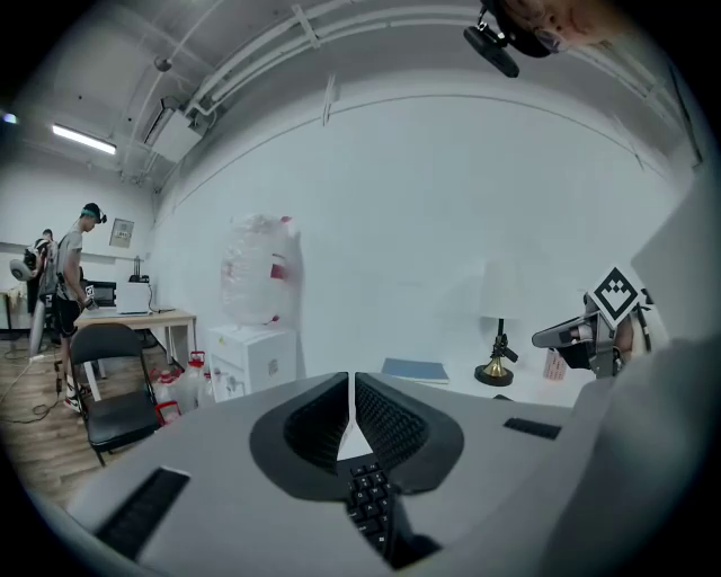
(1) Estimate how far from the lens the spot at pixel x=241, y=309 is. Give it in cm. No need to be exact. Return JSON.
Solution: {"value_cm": 58}
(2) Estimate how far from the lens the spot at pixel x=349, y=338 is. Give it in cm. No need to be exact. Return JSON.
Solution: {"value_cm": 70}
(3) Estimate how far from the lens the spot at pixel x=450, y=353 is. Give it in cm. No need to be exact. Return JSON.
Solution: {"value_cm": 58}
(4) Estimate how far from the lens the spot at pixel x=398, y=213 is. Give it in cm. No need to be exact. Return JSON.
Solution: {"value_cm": 66}
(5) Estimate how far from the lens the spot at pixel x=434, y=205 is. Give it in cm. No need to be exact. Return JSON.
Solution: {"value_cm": 62}
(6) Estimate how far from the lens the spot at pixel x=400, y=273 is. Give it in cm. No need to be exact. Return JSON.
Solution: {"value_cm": 65}
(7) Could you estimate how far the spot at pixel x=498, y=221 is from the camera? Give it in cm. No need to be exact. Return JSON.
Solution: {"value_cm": 54}
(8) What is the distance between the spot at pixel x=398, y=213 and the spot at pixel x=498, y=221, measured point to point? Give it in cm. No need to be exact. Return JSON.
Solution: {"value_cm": 41}
